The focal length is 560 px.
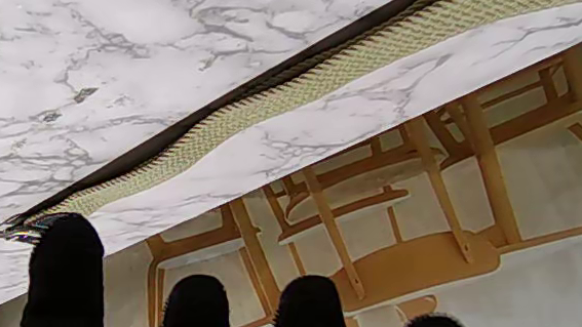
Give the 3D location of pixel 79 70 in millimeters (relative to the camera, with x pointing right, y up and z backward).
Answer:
(-97, 43, -248)

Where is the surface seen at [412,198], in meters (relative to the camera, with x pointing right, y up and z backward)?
(0.131, -0.042, -0.678)

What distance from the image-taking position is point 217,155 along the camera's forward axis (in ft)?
1.355

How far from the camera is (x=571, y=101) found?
26.66 inches

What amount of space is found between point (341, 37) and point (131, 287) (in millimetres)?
524

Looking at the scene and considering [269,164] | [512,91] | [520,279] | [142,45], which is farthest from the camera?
[512,91]

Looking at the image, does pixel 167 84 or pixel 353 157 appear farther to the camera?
pixel 353 157

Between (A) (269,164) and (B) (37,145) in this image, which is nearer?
(B) (37,145)

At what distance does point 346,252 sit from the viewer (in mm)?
670

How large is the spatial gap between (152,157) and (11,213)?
118 millimetres

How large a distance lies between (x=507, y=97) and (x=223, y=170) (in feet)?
1.255

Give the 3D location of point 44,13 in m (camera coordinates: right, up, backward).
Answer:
(-0.093, 0.057, -0.205)

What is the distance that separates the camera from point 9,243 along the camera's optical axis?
43.4 centimetres

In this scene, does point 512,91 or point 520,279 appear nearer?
point 520,279

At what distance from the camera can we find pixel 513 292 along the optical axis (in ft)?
2.042

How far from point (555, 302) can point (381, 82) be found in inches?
13.91

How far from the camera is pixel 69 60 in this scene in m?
0.239

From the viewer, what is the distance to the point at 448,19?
11.82 inches

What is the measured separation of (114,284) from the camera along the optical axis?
28.75 inches

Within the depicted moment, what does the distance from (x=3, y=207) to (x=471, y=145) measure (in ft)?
1.668

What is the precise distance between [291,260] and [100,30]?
0.491 metres

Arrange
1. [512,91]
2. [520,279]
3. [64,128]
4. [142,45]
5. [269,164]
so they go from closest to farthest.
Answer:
1. [142,45]
2. [64,128]
3. [269,164]
4. [520,279]
5. [512,91]

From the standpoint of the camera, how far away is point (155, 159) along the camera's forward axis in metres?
0.345
